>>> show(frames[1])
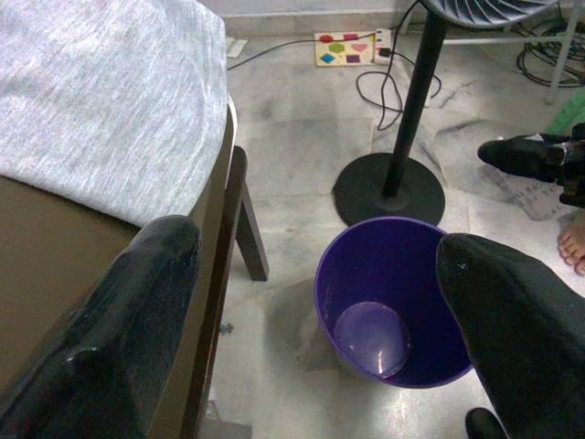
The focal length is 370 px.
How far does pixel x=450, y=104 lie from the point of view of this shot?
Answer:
That's 114.5 centimeters.
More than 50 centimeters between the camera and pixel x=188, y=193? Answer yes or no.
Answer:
no
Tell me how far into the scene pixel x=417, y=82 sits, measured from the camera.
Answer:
Somewhere near 68.9 centimeters.
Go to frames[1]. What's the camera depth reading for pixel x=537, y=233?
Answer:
Estimated at 92.8 centimeters.
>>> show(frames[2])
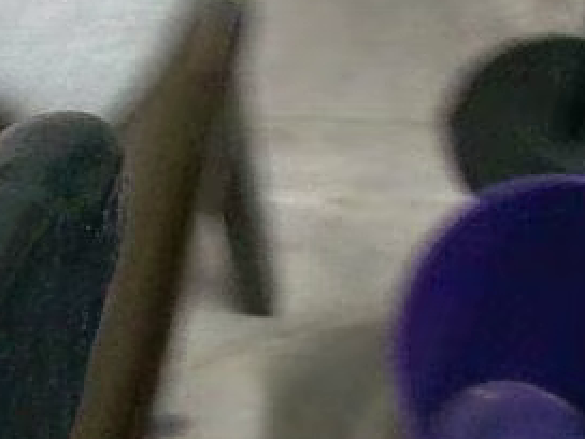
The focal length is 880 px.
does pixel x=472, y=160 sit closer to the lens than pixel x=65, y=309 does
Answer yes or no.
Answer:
no
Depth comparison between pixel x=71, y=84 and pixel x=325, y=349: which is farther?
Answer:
Pixel x=325, y=349, I'd say.
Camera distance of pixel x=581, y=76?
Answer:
Roughly 86.4 centimeters from the viewpoint.
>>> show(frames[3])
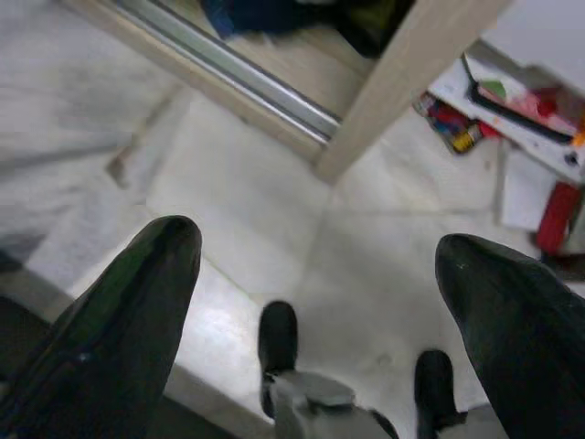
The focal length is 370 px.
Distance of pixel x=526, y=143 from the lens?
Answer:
Roughly 69.2 centimeters from the viewpoint.
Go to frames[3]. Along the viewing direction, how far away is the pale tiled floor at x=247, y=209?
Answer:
I'd estimate 65.9 centimeters.
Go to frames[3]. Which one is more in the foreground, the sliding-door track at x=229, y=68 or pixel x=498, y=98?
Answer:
That would be the sliding-door track at x=229, y=68.
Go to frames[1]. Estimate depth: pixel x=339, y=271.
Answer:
Roughly 69.4 centimeters.
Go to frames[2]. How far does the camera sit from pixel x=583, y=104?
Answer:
Roughly 88.9 centimeters from the viewpoint.
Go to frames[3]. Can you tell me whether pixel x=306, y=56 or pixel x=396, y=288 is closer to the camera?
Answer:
Pixel x=306, y=56 sits closer.
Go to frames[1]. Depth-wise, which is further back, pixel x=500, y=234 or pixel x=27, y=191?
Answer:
Pixel x=500, y=234 is farther.
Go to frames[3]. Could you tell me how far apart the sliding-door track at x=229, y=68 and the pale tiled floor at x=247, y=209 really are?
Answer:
The distance is about 23.4 centimeters.
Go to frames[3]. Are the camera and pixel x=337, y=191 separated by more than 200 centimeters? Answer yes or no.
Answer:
no
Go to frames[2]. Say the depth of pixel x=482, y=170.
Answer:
About 93.4 centimeters from the camera.
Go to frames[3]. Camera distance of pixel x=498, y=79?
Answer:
63.4 centimeters.
